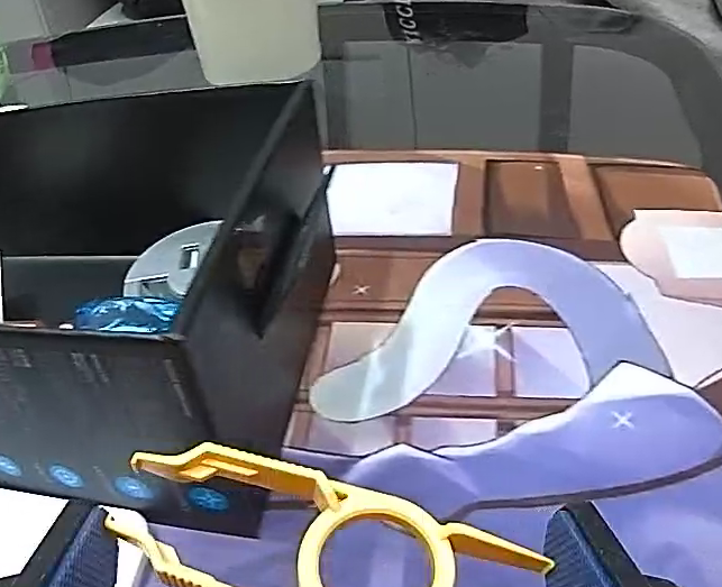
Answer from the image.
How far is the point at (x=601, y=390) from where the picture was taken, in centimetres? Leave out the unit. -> 19.9
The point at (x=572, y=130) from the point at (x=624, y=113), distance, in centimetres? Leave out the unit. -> 3.9
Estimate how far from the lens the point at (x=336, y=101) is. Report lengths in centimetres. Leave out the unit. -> 37.3
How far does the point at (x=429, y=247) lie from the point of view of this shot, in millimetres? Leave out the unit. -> 260
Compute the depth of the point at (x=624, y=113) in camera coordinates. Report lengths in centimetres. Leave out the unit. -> 34.0
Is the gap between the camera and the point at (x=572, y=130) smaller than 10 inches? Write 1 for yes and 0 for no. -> 0
